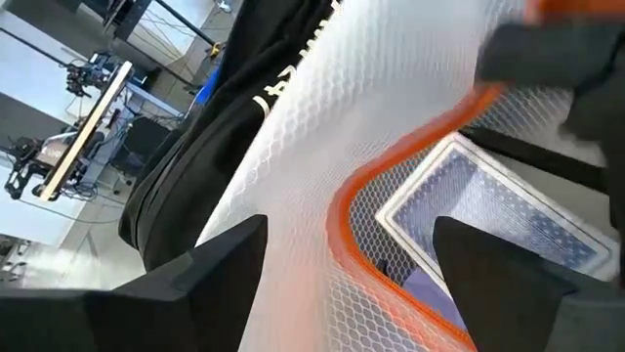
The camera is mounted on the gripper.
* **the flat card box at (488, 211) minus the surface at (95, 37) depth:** -2.78 m
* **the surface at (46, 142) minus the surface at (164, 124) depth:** -0.55 m
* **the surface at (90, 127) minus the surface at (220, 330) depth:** 2.42 m
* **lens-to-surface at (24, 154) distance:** 2.50 m
